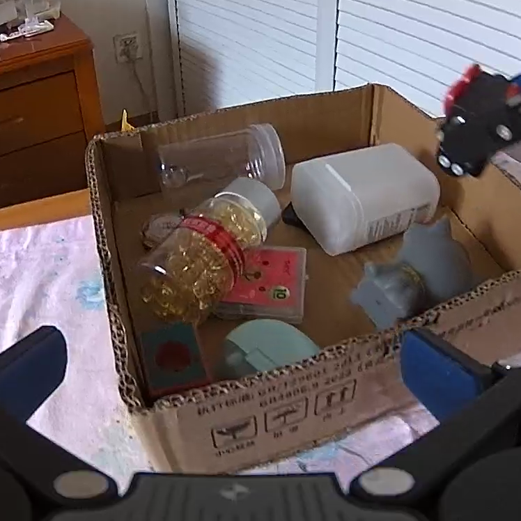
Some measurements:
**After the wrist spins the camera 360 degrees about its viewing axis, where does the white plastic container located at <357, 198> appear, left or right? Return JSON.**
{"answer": "right"}

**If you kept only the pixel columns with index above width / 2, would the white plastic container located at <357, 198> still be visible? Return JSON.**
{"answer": "yes"}

